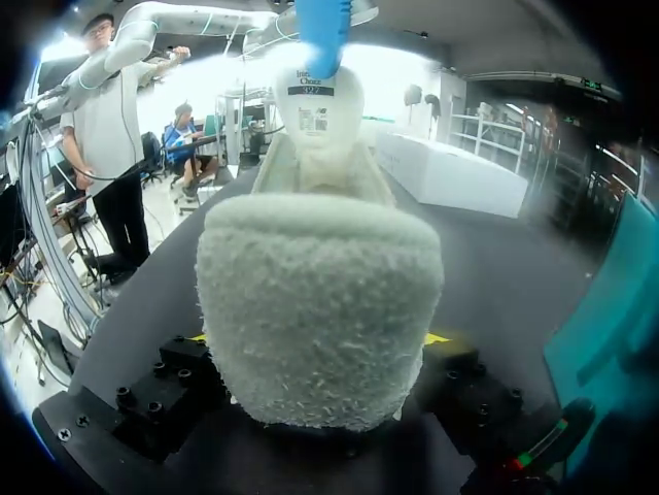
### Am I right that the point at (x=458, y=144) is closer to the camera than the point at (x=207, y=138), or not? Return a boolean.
false

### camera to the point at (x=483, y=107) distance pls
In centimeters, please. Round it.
238 centimeters

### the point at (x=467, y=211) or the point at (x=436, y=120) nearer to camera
the point at (x=467, y=211)

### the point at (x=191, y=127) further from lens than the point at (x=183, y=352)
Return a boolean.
true

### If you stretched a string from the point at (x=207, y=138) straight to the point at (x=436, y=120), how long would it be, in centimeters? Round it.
421 centimeters

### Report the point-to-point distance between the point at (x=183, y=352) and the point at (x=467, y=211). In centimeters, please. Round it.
44 centimeters

